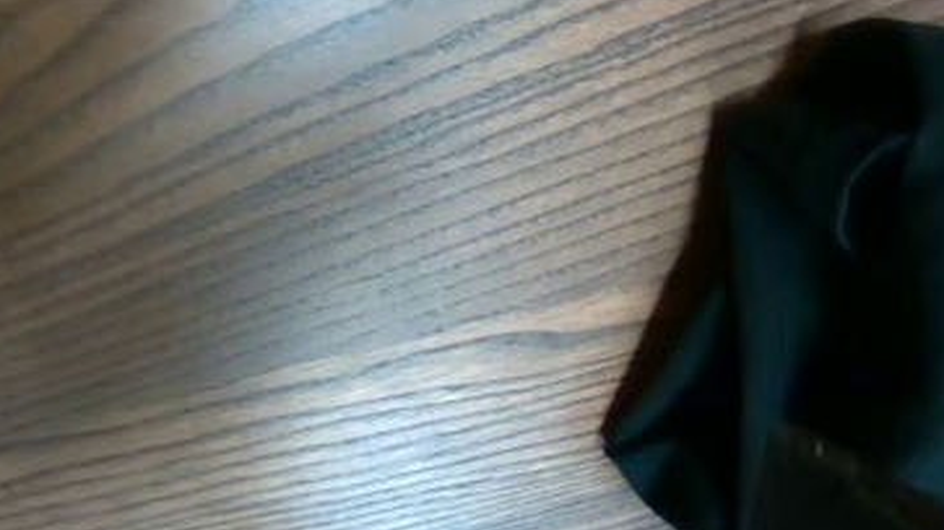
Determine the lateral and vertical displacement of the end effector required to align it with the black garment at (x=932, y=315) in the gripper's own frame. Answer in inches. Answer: 6.2 right and 2.6 down
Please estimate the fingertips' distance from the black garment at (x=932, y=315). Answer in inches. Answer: 8.1
